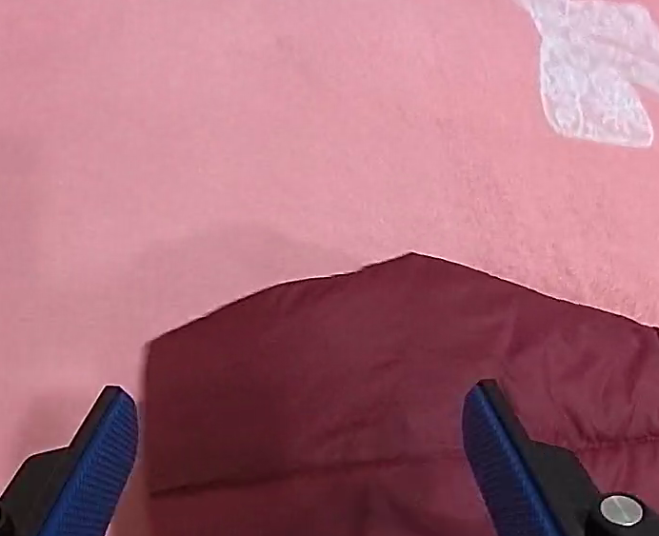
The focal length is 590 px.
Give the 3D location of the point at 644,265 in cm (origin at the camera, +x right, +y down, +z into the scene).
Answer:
(20.2, 0.0, 34.1)

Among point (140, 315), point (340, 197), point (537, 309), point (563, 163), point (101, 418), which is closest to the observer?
point (101, 418)

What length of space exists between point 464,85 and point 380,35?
7.1cm

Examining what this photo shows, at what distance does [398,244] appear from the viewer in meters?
0.32

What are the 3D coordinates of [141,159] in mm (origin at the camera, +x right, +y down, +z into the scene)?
(-110, -63, 329)

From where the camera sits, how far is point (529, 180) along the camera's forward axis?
1.194 feet

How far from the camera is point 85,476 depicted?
0.280 ft

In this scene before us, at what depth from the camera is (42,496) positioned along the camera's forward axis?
77 millimetres

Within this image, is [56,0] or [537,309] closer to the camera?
[537,309]

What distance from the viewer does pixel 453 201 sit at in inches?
13.55

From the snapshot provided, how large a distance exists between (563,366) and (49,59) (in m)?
0.37

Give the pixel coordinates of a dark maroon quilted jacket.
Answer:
(397, 523)

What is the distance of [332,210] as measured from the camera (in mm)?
329

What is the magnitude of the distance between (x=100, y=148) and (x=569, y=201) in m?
0.29

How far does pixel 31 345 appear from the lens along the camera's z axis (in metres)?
0.26

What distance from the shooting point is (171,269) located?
0.967ft

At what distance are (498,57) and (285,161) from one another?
204 millimetres

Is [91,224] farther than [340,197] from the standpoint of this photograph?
No
